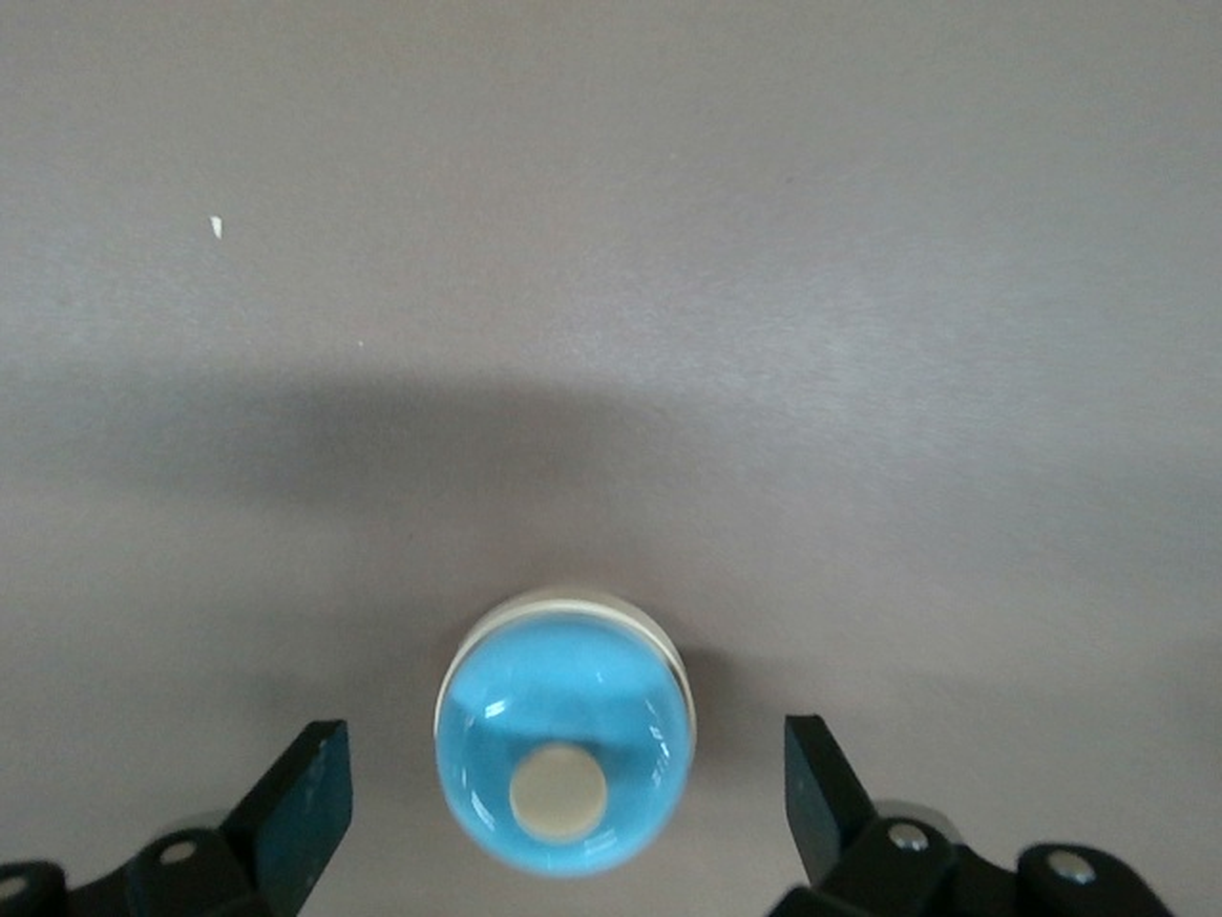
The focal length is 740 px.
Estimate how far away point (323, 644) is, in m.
0.190
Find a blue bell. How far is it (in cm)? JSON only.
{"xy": [566, 757], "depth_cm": 15.2}
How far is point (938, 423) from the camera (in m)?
0.184
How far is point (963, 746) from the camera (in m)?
0.191
